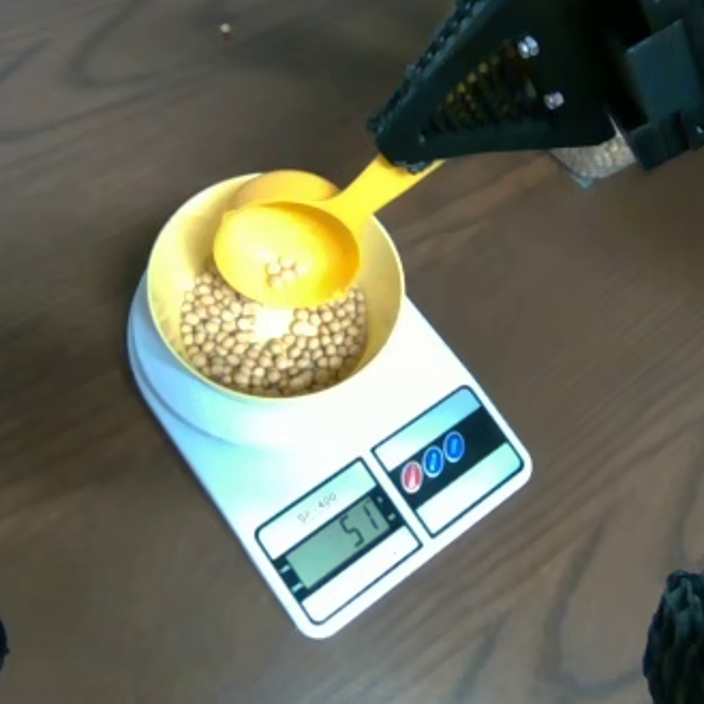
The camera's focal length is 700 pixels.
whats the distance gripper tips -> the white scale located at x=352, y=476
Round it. 10 inches
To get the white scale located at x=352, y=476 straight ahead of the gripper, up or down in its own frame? down
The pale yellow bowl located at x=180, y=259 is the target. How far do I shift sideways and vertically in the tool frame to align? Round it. 3 inches left / 1 inch down
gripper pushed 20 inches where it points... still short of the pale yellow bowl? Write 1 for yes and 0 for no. 0
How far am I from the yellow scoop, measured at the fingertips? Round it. 9 inches
